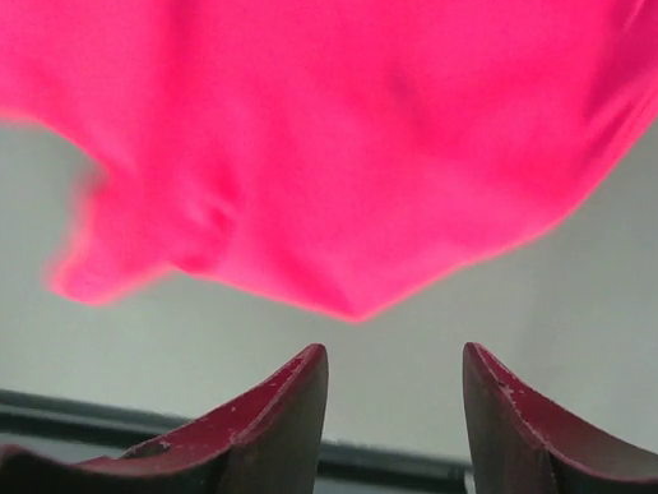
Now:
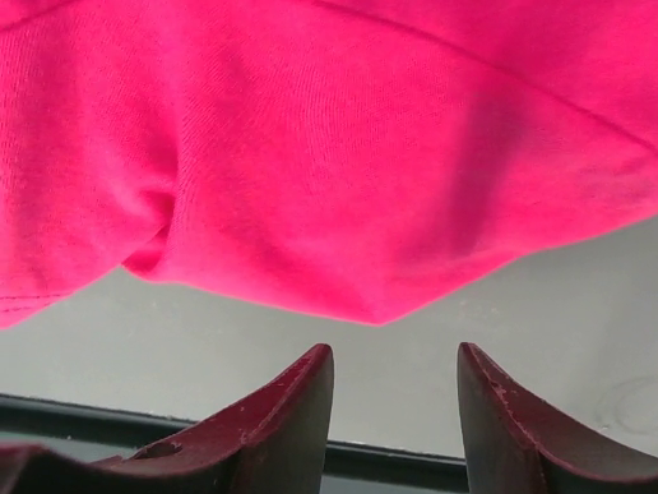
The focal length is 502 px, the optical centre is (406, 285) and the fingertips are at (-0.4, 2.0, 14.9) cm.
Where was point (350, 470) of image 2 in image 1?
[321, 469]
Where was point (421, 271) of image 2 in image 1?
[391, 272]
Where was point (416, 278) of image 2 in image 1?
[387, 279]
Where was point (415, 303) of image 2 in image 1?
[387, 299]
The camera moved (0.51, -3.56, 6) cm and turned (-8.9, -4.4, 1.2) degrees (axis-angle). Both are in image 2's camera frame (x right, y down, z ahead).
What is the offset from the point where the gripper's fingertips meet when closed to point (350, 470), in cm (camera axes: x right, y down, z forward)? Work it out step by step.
Match in image 1: (321, 469)
Lens distortion: small
With the camera's turn undone = (321, 469) rotated by (8.9, 4.4, -1.2) degrees = (366, 385)
Disparity in y = 385 - 470 = -85 px
Pixels from centre = 385 - 285 = 100 px
Depth = (focal length * move down - pixels from centre * move ahead) / disparity = (502 * (-3.56) - 100 * 6) / (-85) = (-1787.12 - 600) / (-85) = -2387.12 / (-85) = 28.1 cm
Right of the camera = (x - centre x) * depth / focal length = (350 - 406) * 28.1 / 502 = -3.1 cm
Down from the camera = (y - centre y) * depth / focal length = (470 - 285) * 28.1 / 502 = 10.4 cm
Offset = (right, down, depth) - fingertips = (-3.1, 10.4, 28.1) - (-0.4, 2.0, 14.9) = (-2.7, 8.4, 13.2) cm
Between the fingers? no
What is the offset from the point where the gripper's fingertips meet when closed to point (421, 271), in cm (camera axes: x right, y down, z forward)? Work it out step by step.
Match in image 1: (391, 272)
Lens distortion: small
With the camera's turn undone = (391, 272) rotated by (8.9, 4.4, -1.2) degrees = (429, 193)
Disparity in y = 193 - 271 = -78 px
Pixels from centre = 193 - 285 = -92 px
Depth = (focal length * move down - pixels from centre * move ahead) / disparity = (502 * (-3.56) - (-92) * 6) / (-78) = (-1787.12 - (-552)) / (-78) = -1235.12 / (-78) = 15.8 cm
Right of the camera = (x - centre x) * depth / focal length = (421 - 406) * 15.8 / 502 = 0.5 cm
Down from the camera = (y - centre y) * depth / focal length = (271 - 285) * 15.8 / 502 = -0.4 cm
Offset = (right, down, depth) - fingertips = (0.5, -0.4, 15.8) - (-0.4, 2.0, 14.9) = (0.9, -2.4, 0.9) cm
Between the fingers? no
